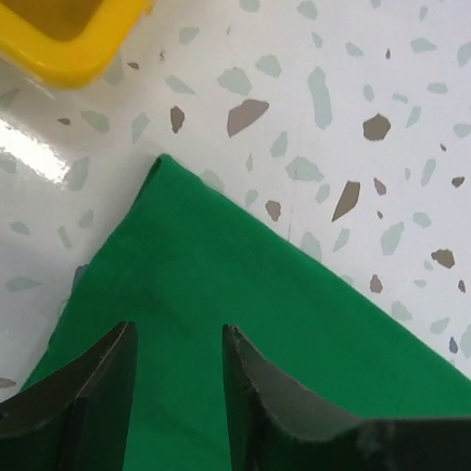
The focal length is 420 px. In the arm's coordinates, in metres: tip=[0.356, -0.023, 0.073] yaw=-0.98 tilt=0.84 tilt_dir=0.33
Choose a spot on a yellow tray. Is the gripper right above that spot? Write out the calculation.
Yellow tray: pixel (79, 54)
Where the gripper would land: (148, 309)
Error right in the image: about -0.033 m
Error up in the image: about 0.091 m
Image right, in the arm's axes = (cos(yaw), sin(yaw)) = (cos(-0.98), sin(-0.98)) = (0.557, -0.830)
Image up, in the arm's axes = (-sin(yaw), cos(yaw)) = (0.830, 0.557)
Move = error right * image right + error up * image up = -0.033 * (0.557, -0.830) + 0.091 * (0.830, 0.557) = (0.057, 0.078) m
Goal = tip + move = (0.356, -0.023) + (0.057, 0.078) = (0.413, 0.055) m
Distance to move = sqrt(0.057^2 + 0.078^2) = 0.097 m
Lined up (within 0.02 m)? 0.097 >= 0.02, so no
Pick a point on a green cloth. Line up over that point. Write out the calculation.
Green cloth: pixel (188, 266)
Where the gripper would land: (148, 309)
Error right in the image: about 0.019 m
Error up in the image: about 0.021 m
Image right, in the arm's axes = (cos(yaw), sin(yaw)) = (cos(-0.98), sin(-0.98)) = (0.557, -0.830)
Image up, in the arm's axes = (-sin(yaw), cos(yaw)) = (0.830, 0.557)
Move = error right * image right + error up * image up = 0.019 * (0.557, -0.830) + 0.021 * (0.830, 0.557) = (0.028, -0.004) m
Goal = tip + move = (0.356, -0.023) + (0.028, -0.004) = (0.384, -0.027) m
Distance to move = sqrt(0.028^2 + (-0.004)^2) = 0.028 m
Lined up already (within 0.02 m)? 0.028 >= 0.02, so no
